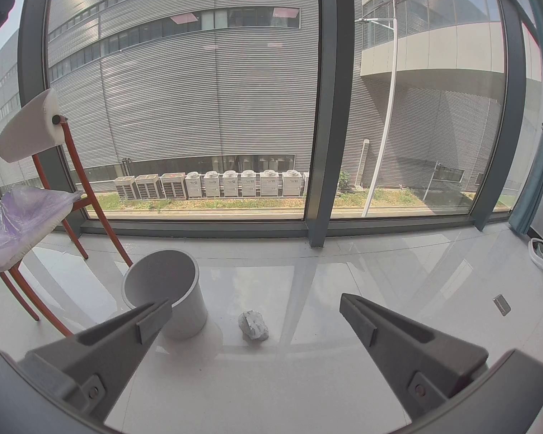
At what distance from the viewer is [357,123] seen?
746 millimetres

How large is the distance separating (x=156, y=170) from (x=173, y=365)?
83.7 centimetres

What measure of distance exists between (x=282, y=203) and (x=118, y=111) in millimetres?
925

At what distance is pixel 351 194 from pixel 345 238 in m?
0.235

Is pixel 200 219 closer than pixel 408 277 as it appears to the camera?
No

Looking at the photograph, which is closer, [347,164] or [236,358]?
[236,358]

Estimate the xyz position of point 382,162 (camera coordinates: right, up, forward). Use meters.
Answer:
(0.575, 0.273, 0.864)

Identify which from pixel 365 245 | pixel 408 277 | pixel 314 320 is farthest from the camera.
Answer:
pixel 365 245

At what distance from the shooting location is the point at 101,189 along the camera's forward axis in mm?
832

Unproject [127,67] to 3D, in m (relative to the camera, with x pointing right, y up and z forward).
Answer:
(-0.603, 0.635, 0.508)

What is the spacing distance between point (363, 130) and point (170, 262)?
0.958 metres

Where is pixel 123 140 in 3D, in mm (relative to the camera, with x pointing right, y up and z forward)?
(-711, 369, 699)

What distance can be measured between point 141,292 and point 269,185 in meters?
0.700

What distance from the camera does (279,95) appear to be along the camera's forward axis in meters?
0.667

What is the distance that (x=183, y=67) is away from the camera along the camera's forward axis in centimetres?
56.0

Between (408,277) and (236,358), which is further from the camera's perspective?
(408,277)

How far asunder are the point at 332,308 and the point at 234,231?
1.847 feet

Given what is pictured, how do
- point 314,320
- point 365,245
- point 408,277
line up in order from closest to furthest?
point 314,320 → point 408,277 → point 365,245

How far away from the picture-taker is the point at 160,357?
44.8cm

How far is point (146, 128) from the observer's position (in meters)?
0.684

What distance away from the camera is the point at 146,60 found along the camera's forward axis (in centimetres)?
51.3

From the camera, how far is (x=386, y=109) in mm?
710

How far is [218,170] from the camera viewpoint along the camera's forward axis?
2.765 feet
